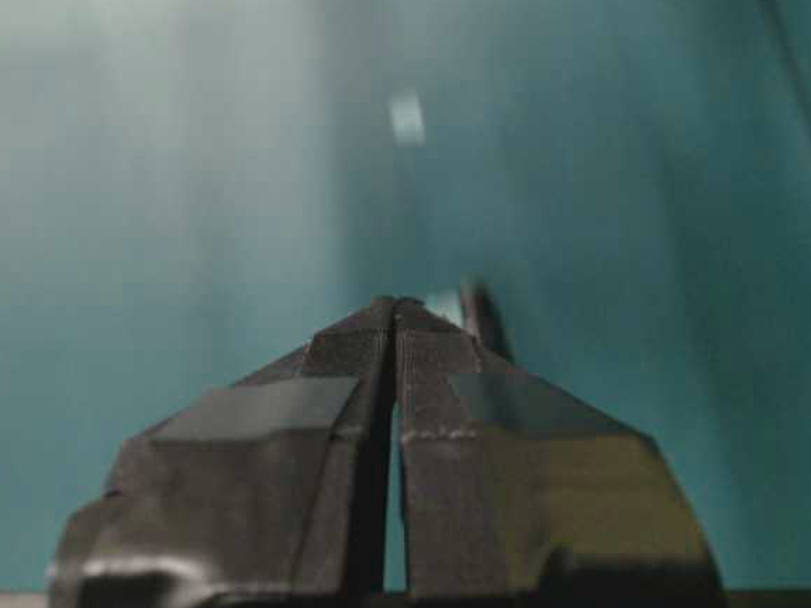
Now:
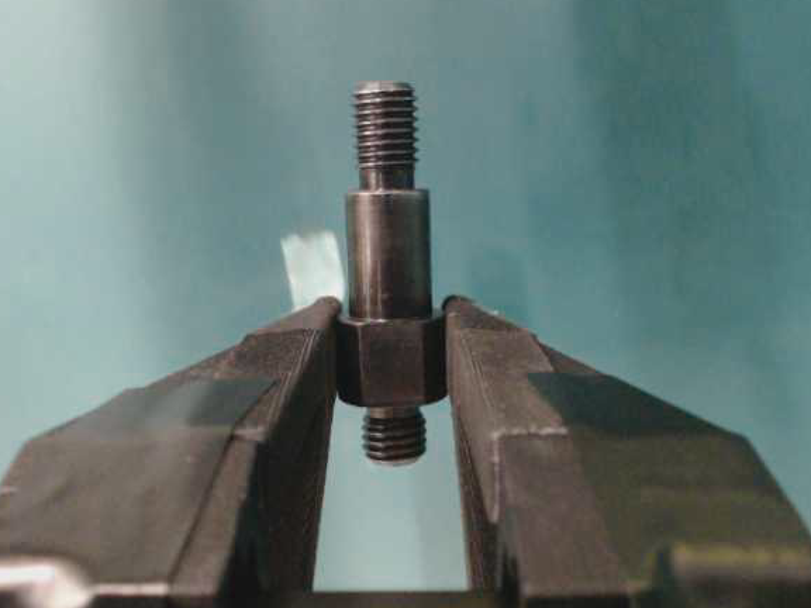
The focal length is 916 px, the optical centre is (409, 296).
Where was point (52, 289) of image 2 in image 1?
[288, 318]
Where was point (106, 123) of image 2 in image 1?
[327, 229]
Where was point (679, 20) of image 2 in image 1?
[642, 179]
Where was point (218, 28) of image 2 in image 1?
[392, 181]
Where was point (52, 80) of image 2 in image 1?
[299, 206]
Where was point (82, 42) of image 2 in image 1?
[317, 187]
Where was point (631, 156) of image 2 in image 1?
[620, 249]
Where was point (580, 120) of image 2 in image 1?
[591, 230]
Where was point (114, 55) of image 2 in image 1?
[334, 194]
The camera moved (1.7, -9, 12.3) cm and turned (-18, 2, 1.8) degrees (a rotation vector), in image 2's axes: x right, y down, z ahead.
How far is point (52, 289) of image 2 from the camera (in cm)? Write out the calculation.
Match in image 1: (288, 318)
Lens distortion: small
With the camera's turn undone = (288, 318) rotated by (18, -2, -1.8) degrees = (245, 26)
Shift in y = 26 - 289 = -263 px
Pixels from centre = 26 - 296 = -270 px
Depth = (focal length * move down - pixels from centre * move ahead) / shift = (916 * (-9) - (-270) * 12.3) / (-263) = (-8244 - (-3321)) / (-263) = -4923 / (-263) = 18.7 cm
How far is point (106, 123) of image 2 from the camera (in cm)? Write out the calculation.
Match in image 1: (327, 229)
Lens distortion: small
With the camera's turn undone = (327, 229) rotated by (18, -2, -1.8) degrees = (280, -75)
Shift in y = -75 - 123 = -198 px
Pixels from centre = -75 - 296 = -371 px
Depth = (focal length * move down - pixels from centre * move ahead) / shift = (916 * (-9) - (-371) * 12.3) / (-198) = (-8244 - (-4563.3)) / (-198) = -3680.7 / (-198) = 18.6 cm
